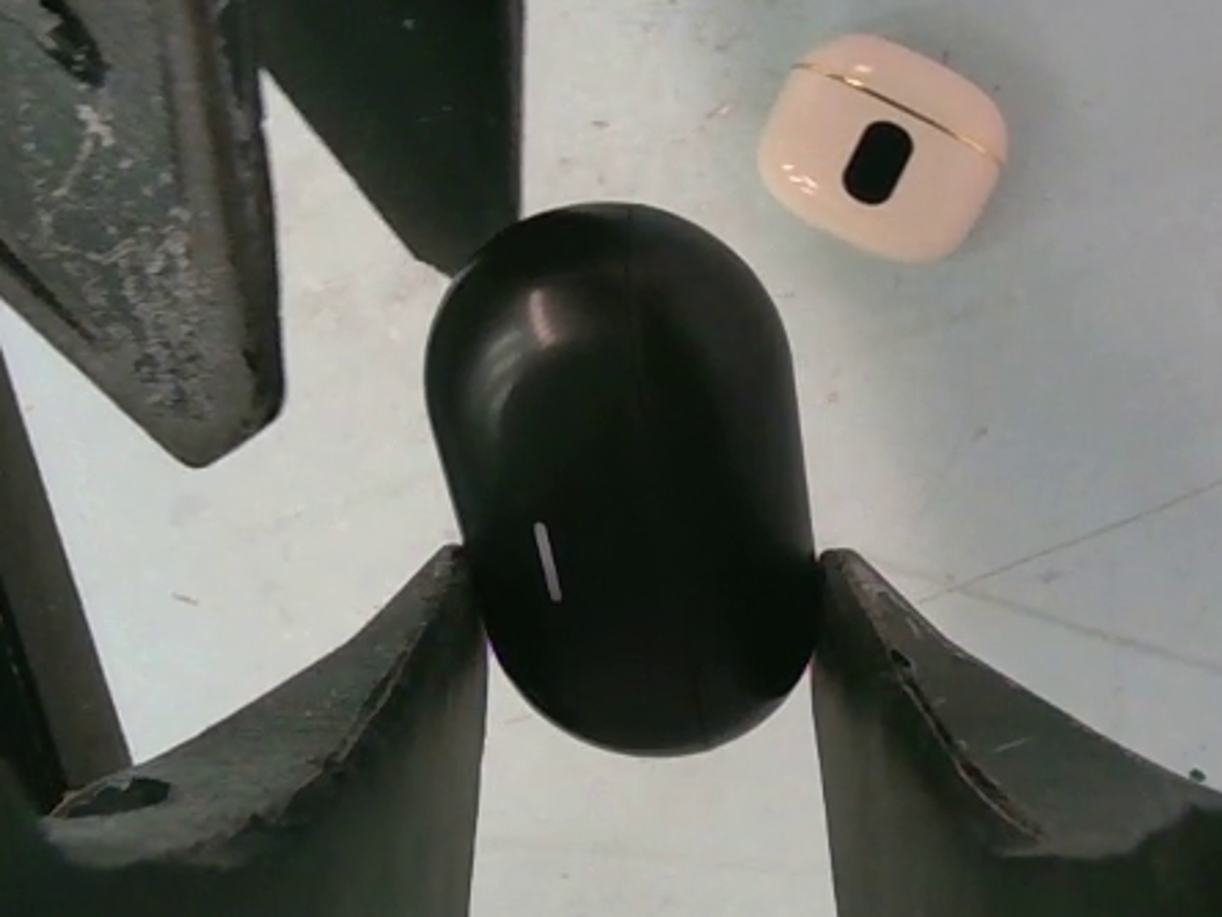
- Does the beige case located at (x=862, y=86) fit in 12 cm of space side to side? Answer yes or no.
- yes
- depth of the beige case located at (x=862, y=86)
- 26.5 cm
